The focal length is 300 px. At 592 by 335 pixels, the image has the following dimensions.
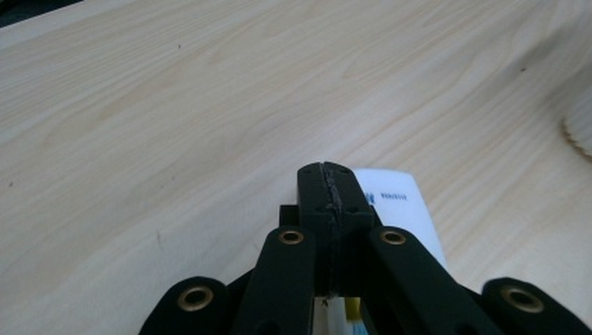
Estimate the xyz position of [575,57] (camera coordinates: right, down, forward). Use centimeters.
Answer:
(23.7, -9.3, 25.5)

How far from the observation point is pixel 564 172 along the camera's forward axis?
201 millimetres

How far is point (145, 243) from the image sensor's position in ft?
0.53

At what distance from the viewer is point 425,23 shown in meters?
0.26

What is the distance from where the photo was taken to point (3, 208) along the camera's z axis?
162 millimetres

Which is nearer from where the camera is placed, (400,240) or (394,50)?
(400,240)

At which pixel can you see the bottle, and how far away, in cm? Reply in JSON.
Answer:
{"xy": [408, 210], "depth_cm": 14.4}

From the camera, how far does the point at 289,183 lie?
18.2cm

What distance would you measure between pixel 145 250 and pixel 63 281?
1.56 inches

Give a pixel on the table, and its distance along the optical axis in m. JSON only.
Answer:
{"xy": [173, 126], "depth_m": 0.194}

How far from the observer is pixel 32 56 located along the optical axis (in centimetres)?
21.0

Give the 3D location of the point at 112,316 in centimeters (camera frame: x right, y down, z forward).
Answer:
(-8.8, 7.1, 14.4)

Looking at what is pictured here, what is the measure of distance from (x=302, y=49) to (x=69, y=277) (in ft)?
0.67

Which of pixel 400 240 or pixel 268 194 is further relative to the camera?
pixel 268 194

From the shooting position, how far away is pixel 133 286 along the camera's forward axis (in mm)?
150

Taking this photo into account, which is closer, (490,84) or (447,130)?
(447,130)

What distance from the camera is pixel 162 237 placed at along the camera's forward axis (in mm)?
162

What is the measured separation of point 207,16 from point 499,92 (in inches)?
9.27

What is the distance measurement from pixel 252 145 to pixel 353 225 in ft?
0.41
